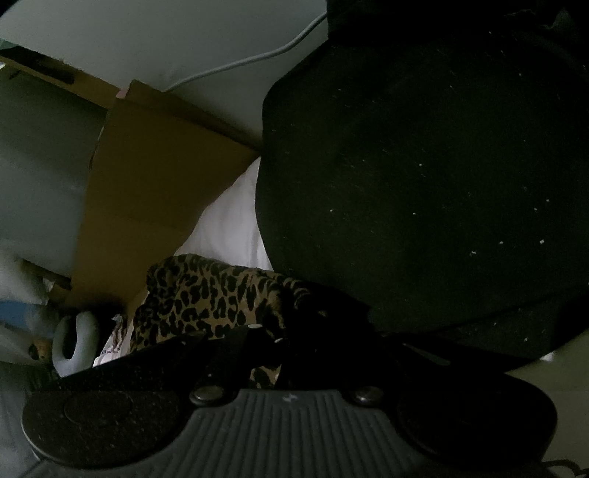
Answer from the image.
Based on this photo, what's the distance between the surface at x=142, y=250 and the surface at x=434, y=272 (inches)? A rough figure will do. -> ~22 inches
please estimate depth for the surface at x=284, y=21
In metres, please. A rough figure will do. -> ~0.23 metres
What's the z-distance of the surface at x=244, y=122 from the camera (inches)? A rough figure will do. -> ~13 inches
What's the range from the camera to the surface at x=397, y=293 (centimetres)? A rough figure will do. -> ~15 centimetres
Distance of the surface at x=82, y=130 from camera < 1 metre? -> yes
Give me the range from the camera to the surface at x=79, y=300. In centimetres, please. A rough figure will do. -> ~71 centimetres
